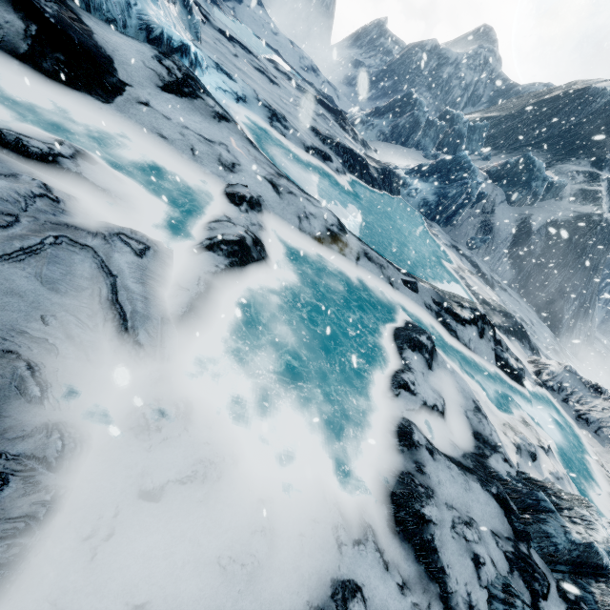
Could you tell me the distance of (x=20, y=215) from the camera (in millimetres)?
3164

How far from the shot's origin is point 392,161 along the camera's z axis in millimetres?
32969

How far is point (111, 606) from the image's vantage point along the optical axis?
2.04 metres

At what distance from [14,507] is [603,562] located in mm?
6965

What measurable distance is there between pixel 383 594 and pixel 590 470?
38.7 feet

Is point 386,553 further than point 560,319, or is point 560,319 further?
point 560,319

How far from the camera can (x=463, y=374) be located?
8.70 m

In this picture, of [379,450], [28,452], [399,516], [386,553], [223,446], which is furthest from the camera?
[379,450]

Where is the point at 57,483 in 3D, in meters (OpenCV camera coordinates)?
(-1.83, 1.32, 2.25)

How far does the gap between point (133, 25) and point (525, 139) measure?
50.8 metres

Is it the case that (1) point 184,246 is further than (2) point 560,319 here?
No

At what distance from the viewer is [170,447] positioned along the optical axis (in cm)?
283

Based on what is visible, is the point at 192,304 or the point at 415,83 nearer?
the point at 192,304

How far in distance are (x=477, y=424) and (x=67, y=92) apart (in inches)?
409

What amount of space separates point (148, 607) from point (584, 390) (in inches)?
721

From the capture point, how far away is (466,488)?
4652 mm

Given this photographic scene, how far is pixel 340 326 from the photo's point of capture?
21.8 ft

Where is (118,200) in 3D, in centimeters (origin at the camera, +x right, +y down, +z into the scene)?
(-275, -154, 450)

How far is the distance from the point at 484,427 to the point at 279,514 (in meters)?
5.61

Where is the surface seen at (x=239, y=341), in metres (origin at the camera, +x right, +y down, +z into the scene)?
(-0.96, 0.54, 4.48)

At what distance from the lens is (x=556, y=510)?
15.8 feet

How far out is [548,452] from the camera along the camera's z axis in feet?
26.4

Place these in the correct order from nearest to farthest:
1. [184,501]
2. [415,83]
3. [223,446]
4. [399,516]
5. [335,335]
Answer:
[184,501], [223,446], [399,516], [335,335], [415,83]
